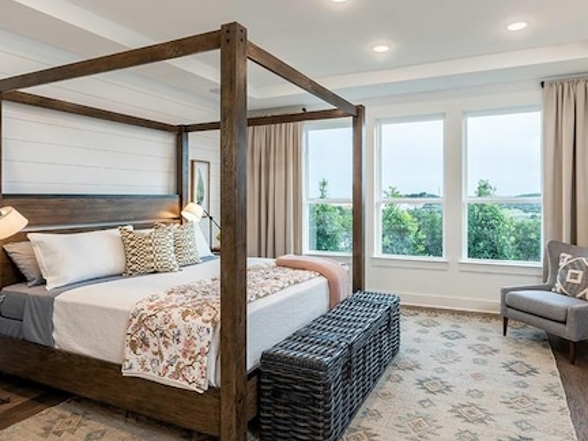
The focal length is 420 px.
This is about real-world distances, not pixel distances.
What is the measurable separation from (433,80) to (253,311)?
129 inches

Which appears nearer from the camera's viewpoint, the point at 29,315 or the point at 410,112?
the point at 29,315

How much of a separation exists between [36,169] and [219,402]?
2.53 metres

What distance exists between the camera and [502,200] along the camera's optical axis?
459cm

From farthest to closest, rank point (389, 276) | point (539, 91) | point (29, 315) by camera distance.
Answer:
1. point (389, 276)
2. point (539, 91)
3. point (29, 315)

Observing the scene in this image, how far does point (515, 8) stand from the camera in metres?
2.96

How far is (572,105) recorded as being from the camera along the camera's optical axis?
4.01m

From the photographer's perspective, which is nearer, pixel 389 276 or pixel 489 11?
pixel 489 11

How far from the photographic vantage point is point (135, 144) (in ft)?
14.2

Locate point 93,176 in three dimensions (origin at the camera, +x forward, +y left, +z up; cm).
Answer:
(392, 181, 41)

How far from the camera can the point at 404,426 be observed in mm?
2384

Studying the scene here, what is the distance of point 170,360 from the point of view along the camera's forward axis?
7.26ft

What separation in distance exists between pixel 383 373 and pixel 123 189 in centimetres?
297

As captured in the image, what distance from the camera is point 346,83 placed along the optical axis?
4.63 m

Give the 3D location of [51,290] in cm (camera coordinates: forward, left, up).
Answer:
(289, 160, -46)

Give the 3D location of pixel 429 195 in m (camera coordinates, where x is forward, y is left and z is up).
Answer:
(4.98, -1.66, 0.31)

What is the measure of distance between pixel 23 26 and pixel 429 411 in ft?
12.6

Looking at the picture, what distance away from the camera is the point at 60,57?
11.7ft

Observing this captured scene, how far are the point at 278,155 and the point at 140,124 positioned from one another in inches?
73.5

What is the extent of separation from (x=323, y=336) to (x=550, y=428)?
1382 millimetres

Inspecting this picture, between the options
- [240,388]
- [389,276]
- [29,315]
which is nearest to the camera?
[240,388]

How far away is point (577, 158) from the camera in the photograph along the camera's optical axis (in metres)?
3.98

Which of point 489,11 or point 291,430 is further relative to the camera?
point 489,11
